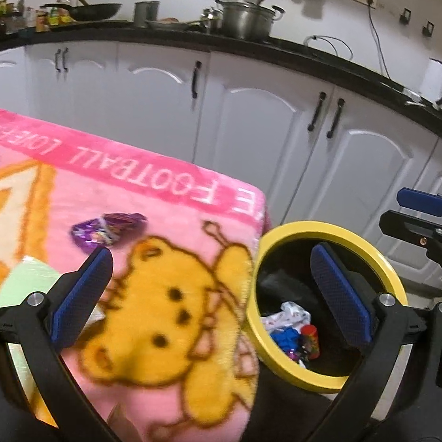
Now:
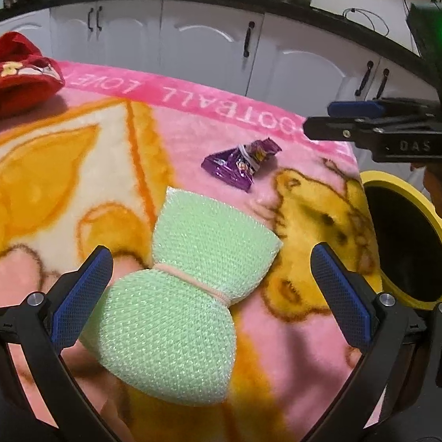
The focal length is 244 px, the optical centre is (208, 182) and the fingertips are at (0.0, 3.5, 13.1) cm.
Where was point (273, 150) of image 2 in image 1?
[126, 222]
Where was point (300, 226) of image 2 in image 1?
[138, 300]
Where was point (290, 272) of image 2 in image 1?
[109, 343]
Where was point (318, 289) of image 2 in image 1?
[133, 364]
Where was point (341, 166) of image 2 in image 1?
[227, 230]
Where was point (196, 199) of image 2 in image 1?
[33, 269]
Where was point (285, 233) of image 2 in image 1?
[120, 305]
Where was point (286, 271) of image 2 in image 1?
[105, 341]
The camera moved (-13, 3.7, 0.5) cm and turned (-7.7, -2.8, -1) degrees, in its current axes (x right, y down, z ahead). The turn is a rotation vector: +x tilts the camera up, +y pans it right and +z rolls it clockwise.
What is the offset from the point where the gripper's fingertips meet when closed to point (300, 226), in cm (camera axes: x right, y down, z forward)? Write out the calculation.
In image 1: (138, 300)
Lens distortion: too large to triangulate
Estimated depth ≈ 19.3 cm
Right of the camera ≈ 7.7 cm
Down from the camera ≈ 3.7 cm
From the fingertips = (right, down, depth) - fingertips = (7.7, 3.7, 19.3) - (0.0, 3.5, 13.1) = (7.7, 0.2, 6.2) cm
Between the fingers? no
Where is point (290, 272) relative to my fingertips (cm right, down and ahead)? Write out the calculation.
In image 1: (109, 343)
Lens distortion: too large to triangulate
Estimated depth ≈ 16.0 cm
Right of the camera ≈ 5.9 cm
Down from the camera ≈ 6.5 cm
From the fingertips = (right, down, depth) - fingertips = (5.9, 6.5, 16.0) - (0.0, 3.5, 13.1) = (5.9, 3.0, 2.9) cm
Between the fingers? no
